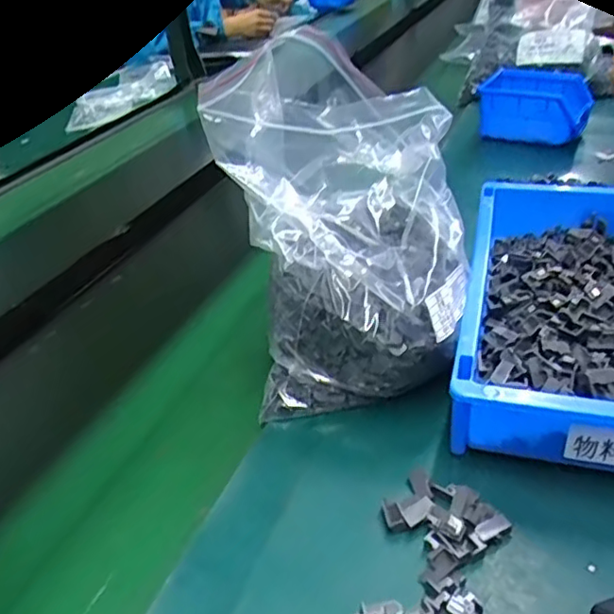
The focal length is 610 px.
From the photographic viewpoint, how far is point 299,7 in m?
2.236

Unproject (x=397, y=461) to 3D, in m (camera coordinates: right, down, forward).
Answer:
(0.061, 0.104, 0.411)

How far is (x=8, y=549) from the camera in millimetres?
387

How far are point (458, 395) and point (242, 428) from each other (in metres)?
0.163

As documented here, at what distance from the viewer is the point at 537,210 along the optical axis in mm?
590

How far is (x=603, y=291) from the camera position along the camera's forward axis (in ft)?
1.588

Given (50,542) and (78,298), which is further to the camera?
(78,298)

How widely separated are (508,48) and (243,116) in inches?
31.33

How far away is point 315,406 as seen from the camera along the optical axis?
1.462 ft

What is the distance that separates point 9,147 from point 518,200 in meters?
1.052

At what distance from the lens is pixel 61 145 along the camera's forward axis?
121.6 cm

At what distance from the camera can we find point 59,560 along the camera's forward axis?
377 mm

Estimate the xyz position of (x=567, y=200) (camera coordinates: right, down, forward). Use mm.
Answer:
(239, -98, 560)

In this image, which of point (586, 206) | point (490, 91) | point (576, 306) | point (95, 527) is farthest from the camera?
point (490, 91)

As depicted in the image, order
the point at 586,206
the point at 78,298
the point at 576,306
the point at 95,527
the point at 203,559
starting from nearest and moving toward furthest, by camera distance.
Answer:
the point at 203,559, the point at 95,527, the point at 576,306, the point at 586,206, the point at 78,298

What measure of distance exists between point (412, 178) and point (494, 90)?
47.2 cm

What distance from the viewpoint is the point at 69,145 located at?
1204 mm

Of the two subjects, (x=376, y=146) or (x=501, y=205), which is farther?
(x=501, y=205)

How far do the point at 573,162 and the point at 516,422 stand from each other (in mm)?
586

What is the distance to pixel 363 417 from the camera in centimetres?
44.7

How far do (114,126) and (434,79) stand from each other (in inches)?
28.02

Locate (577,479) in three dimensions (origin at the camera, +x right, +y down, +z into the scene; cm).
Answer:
(16.9, 10.8, 38.2)
